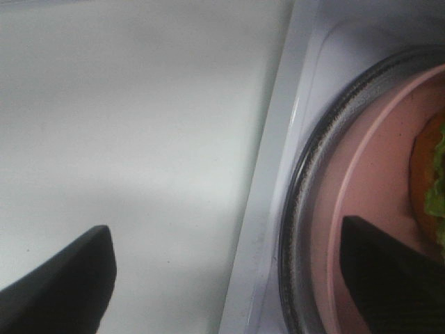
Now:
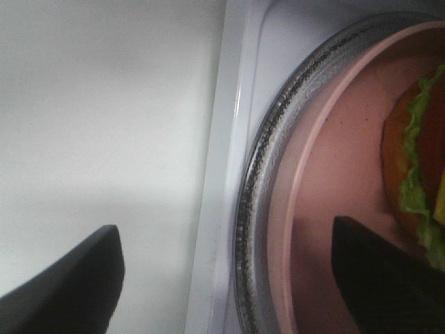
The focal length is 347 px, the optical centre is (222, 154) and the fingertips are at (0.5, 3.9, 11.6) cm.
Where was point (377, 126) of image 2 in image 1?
[408, 141]
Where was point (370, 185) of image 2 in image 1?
[396, 192]
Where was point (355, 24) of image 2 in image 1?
[399, 53]
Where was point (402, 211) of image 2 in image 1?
[426, 214]
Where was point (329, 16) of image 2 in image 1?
[378, 43]
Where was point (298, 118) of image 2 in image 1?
[344, 128]
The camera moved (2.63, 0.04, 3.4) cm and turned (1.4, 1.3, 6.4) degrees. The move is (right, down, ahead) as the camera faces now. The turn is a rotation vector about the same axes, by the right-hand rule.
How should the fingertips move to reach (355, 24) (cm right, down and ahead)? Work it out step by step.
In image 1: (399, 53)
Lens distortion: small
Without the rotation = (399, 53) rotated by (-1.4, -1.3, -6.4) degrees = (376, 45)
Parallax in x = 376 - 355 = 21 px
Pixels from centre = 376 - 222 = 154 px
Depth = (focal length · move right - pixels from centre · move ahead) / parallax = (347 · 2.63 - 154 · 3.4) / 21 = (912.61 - 523.6) / 21 = 389.01 / 21 = 18.5 cm
Right of the camera ≈ 7.0 cm
Down from the camera ≈ -6.8 cm
Offset = (right, down, depth) - fingertips = (7.0, -6.8, 18.5) - (0.5, 3.9, 11.6) = (6.5, -10.7, 6.9) cm
Between the fingers? no
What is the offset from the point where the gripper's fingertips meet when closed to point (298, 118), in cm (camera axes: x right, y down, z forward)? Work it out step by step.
In image 1: (344, 128)
Lens distortion: small
Without the rotation = (344, 128) rotated by (-1.4, -1.3, -6.4) degrees = (332, 124)
Parallax in x = 332 - 298 = 34 px
Pixels from centre = 332 - 222 = 110 px
Depth = (focal length · move right - pixels from centre · move ahead) / parallax = (347 · 2.63 - 110 · 3.4) / 34 = (912.61 - 374) / 34 = 538.61 / 34 = 15.8 cm
Right of the camera = (x - centre x) · depth / focal length = (298 - 222) · 15.8 / 347 = 3.5 cm
Down from the camera = (y - centre y) · depth / focal length = (118 - 154) · 15.8 / 347 = -1.6 cm
Offset = (right, down, depth) - fingertips = (3.5, -1.6, 15.8) - (0.5, 3.9, 11.6) = (3.0, -5.5, 4.2) cm
Between the fingers? no
